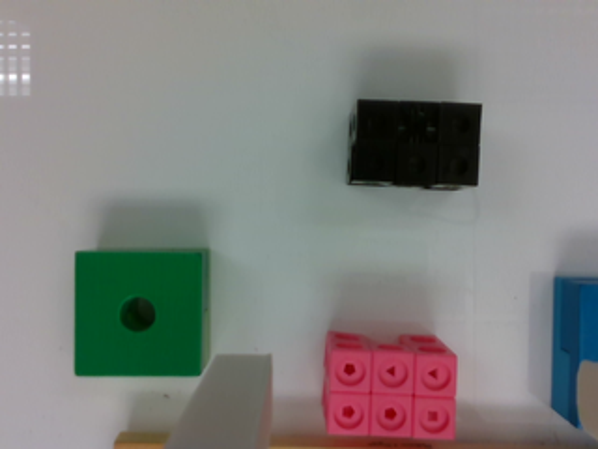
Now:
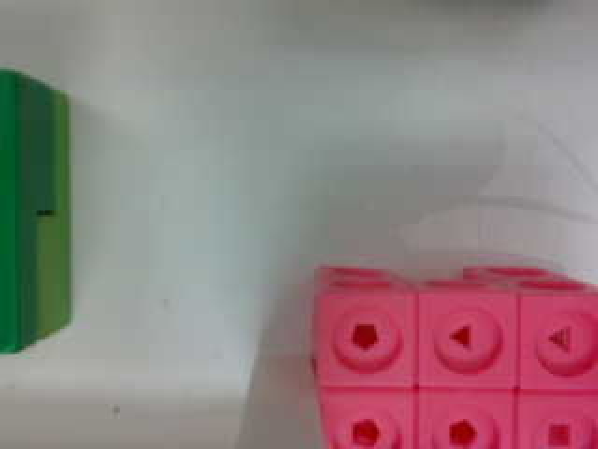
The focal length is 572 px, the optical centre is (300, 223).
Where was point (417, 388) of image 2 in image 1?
[371, 393]
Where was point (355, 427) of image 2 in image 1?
[344, 409]
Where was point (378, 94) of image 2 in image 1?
[360, 249]
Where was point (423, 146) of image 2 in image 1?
[381, 275]
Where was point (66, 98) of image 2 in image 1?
[209, 250]
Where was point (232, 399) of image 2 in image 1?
[286, 398]
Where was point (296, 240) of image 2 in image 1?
[318, 320]
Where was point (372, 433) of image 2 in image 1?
[351, 411]
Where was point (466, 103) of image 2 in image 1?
[402, 254]
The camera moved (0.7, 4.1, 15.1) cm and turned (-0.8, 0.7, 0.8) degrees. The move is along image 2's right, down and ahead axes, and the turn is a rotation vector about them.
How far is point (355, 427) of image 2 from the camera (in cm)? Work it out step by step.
In image 1: (344, 409)
Lens distortion: small
Corrected for the turn = (344, 409) rotated by (0.8, -0.7, -0.8) degrees = (339, 399)
Disparity in y = 399 - 427 = -28 px
Pixels from centre = 399 - 223 = 176 px
Depth = (focal length × move down - pixels from centre × move ahead) / disparity = (572 × 4.1 - 176 × 15.1) / (-28) = (2345.2 - 2657.6) / (-28) = -312.4 / (-28) = 11.2 cm
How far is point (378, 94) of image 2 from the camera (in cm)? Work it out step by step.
In image 1: (360, 249)
Lens distortion: small
Corrected for the turn = (360, 249) rotated by (0.8, -0.7, -0.8) degrees = (353, 240)
Disparity in y = 240 - 94 = 146 px
Pixels from centre = 240 - 223 = 17 px
Depth = (focal length × move down - pixels from centre × move ahead) / disparity = (572 × 4.1 - 17 × 15.1) / 146 = (2345.2 - 256.7) / 146 = 2088.5 / 146 = 14.3 cm
